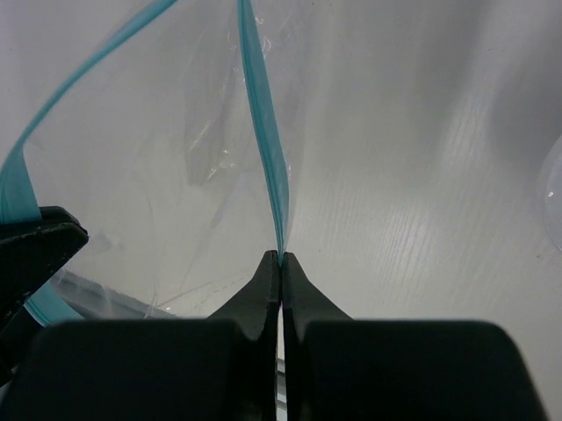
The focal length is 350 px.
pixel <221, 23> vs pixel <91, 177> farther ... pixel <91, 177>
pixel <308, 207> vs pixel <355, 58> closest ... pixel <355, 58>
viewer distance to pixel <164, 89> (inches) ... 11
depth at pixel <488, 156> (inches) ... 8
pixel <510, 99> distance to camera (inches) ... 8
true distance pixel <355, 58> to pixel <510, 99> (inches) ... 4
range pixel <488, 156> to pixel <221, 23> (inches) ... 8
